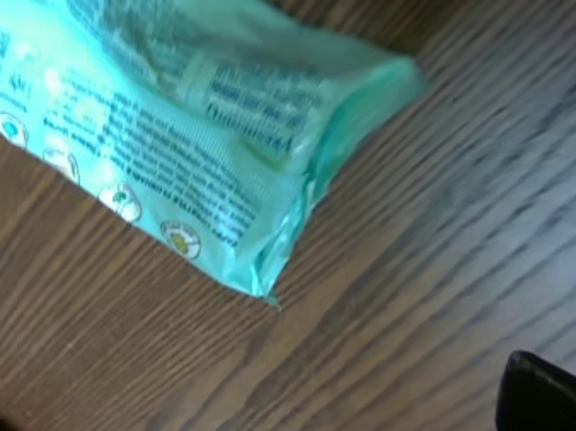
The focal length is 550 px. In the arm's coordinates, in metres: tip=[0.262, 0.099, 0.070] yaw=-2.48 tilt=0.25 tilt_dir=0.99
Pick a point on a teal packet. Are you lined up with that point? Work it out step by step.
Teal packet: pixel (198, 104)
Where the gripper would land: (277, 226)
Offset right in the picture ≈ -0.021 m
Offset up in the picture ≈ 0.029 m
Picture right, in the arm's axes = (cos(yaw), sin(yaw)) = (cos(-2.48), sin(-2.48)) = (-0.789, -0.614)
Picture up, in the arm's axes = (-sin(yaw), cos(yaw)) = (0.614, -0.789)
Move = offset right × picture right + offset up × picture up = -0.021 × (-0.789, -0.614) + 0.029 × (0.614, -0.789) = (0.034, -0.010) m
Goal = tip + move = (0.262, 0.099) + (0.034, -0.010) = (0.296, 0.089) m
Length of the move = √(0.034² + (-0.010)²) = 0.035 m
Lined up (within 0.02 m)? 0.035 ≥ 0.02, so no
